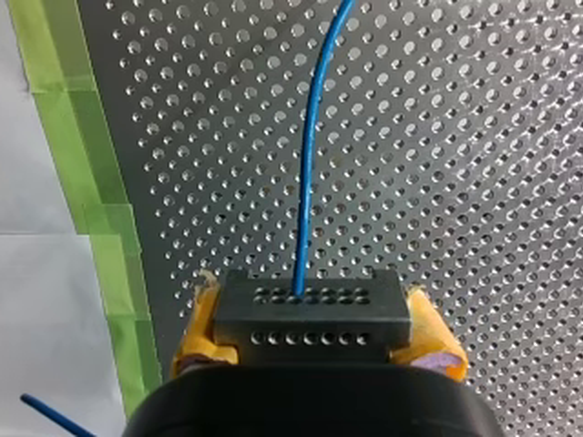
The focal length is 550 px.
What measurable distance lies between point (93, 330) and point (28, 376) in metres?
0.099

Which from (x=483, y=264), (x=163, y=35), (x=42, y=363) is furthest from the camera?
(x=42, y=363)

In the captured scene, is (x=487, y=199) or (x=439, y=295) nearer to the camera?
(x=487, y=199)

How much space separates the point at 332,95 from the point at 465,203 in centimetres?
14.1

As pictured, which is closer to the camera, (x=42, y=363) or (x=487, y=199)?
(x=487, y=199)

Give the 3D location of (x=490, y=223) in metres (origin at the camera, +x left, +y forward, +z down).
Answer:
(-0.167, 0.456, 0.004)

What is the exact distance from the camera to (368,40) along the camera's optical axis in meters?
0.401

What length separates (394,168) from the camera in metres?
0.439

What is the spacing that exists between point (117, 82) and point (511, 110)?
0.298m

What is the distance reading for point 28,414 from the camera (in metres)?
0.570

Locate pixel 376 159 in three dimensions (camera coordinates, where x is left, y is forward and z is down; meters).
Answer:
(-0.068, 0.437, -0.047)

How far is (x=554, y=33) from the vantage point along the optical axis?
395 mm

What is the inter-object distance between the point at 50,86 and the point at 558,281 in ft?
1.464

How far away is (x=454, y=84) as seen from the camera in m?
0.412

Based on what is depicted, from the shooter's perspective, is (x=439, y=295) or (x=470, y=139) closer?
(x=470, y=139)

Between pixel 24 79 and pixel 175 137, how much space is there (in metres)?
0.118

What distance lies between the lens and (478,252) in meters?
0.467

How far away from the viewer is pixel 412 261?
47.2 cm

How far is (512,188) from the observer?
1.453ft

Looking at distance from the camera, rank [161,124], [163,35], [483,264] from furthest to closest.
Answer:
[483,264] → [161,124] → [163,35]

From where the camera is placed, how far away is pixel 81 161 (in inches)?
17.55

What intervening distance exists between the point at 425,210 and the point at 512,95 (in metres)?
0.109

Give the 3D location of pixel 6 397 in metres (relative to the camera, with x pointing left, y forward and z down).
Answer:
(0.292, 0.566, 0.184)
